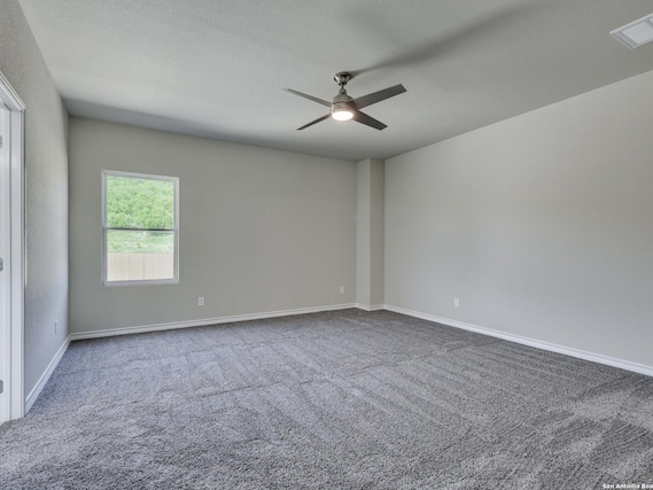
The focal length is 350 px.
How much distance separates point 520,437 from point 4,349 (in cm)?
343

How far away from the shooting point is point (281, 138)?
17.1 ft

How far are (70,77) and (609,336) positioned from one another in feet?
19.3

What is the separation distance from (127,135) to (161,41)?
7.71ft

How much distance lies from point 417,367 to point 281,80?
3.11 metres

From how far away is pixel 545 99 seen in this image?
148 inches

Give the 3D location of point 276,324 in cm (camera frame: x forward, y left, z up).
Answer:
(526, 75, -119)

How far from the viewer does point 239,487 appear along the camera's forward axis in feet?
5.77

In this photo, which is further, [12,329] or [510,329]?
[510,329]

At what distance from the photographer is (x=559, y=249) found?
3.89 metres

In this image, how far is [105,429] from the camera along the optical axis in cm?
232

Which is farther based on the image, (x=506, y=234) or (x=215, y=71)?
(x=506, y=234)

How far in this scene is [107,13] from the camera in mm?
2459

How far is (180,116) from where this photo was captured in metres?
4.37

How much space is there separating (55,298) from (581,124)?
5.71 metres

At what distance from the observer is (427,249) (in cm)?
558

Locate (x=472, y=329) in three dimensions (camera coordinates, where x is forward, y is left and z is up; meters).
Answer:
(4.83, -2.04, -1.18)

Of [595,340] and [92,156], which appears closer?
[595,340]

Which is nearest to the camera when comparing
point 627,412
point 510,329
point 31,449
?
point 31,449

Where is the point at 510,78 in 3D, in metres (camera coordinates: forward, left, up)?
(3.31, -1.76, 1.60)

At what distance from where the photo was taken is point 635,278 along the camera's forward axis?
3.29 m

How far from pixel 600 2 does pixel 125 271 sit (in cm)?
551

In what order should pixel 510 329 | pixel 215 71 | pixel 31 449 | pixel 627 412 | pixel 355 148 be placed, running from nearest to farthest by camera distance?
pixel 31 449
pixel 627 412
pixel 215 71
pixel 510 329
pixel 355 148
